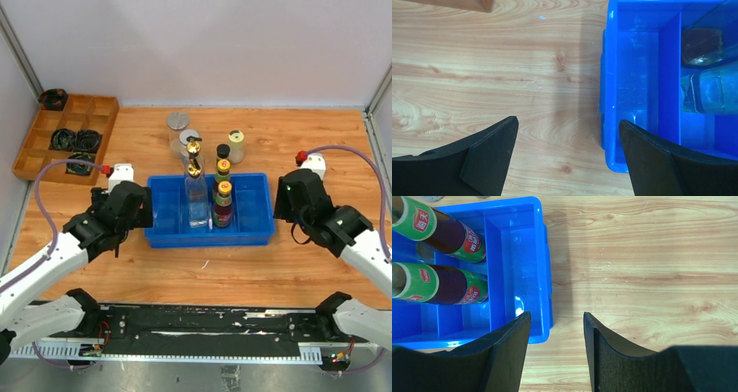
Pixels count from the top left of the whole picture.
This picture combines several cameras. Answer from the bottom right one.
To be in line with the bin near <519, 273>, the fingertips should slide 7.4 centimeters left.
